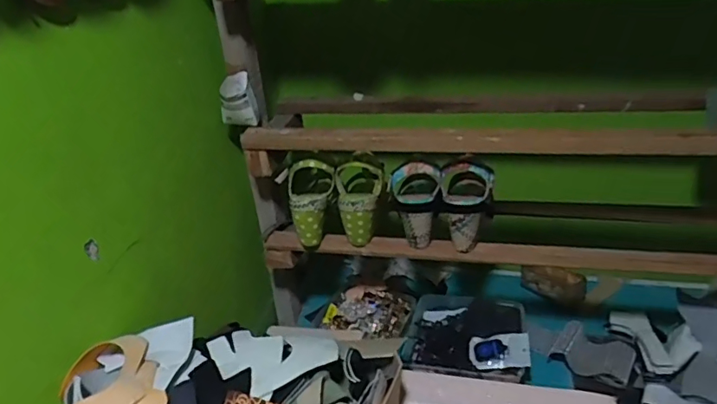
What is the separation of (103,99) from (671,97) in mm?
838

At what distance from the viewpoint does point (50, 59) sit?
567mm

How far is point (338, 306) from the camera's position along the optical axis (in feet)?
3.403

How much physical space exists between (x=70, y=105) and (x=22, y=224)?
0.145 meters

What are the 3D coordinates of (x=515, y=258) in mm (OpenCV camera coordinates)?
(253, 91, 846)

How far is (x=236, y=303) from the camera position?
39.58 inches

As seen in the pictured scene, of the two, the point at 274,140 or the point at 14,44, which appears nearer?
the point at 14,44

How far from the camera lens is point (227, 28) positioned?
84.2 centimetres

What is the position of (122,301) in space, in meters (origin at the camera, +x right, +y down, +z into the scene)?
(-0.311, 0.131, 0.694)

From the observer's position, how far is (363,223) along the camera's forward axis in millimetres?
861

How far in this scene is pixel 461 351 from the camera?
2.986 feet

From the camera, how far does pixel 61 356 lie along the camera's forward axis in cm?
59.6

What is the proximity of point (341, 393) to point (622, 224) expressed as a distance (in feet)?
2.169

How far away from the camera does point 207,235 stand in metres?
0.935

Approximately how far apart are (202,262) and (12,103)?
18.21 inches

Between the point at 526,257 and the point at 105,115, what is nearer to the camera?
the point at 105,115

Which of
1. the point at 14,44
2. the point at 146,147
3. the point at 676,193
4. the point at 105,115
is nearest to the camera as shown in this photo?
the point at 14,44

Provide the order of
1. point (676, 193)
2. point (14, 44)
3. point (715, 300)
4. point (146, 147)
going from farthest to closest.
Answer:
point (676, 193) → point (715, 300) → point (146, 147) → point (14, 44)

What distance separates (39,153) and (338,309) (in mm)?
611

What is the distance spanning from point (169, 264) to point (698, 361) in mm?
851

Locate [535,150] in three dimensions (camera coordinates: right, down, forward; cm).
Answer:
(25.8, -7.5, 76.7)

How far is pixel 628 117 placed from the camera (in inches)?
34.05
